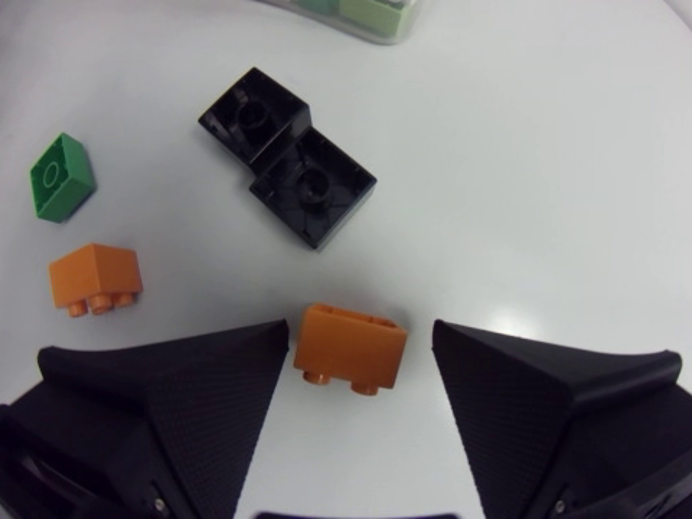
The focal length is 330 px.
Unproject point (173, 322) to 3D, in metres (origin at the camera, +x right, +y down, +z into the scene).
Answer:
(-0.074, 0.028, 0.126)

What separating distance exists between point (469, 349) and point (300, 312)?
2.69 inches

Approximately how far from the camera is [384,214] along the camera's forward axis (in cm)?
13.0

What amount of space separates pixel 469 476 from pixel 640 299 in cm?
13.5

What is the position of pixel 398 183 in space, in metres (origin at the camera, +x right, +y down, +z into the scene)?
(0.022, -0.031, 0.131)

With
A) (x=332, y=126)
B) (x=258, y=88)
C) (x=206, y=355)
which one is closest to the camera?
(x=206, y=355)

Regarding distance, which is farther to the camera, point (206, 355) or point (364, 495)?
point (364, 495)

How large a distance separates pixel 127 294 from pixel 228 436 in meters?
0.083

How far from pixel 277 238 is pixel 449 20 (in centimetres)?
14.8

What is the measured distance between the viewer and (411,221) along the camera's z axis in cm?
13.0

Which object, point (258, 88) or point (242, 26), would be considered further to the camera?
point (242, 26)

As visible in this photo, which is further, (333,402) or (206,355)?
(333,402)

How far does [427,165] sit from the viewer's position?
0.132 metres

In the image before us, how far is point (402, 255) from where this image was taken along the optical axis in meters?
0.129

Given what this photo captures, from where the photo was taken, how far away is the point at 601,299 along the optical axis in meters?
0.129

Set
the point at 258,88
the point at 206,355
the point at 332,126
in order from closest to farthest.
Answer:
the point at 206,355 < the point at 258,88 < the point at 332,126

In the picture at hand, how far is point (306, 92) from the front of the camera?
134mm

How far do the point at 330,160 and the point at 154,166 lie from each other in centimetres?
8.8

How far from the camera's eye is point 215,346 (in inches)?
2.82

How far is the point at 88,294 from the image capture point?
0.096 metres

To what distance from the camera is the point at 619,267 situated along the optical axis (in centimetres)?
13.0

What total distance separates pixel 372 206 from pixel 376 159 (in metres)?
0.021

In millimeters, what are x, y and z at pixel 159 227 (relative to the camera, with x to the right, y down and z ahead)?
(-83, -13, 129)
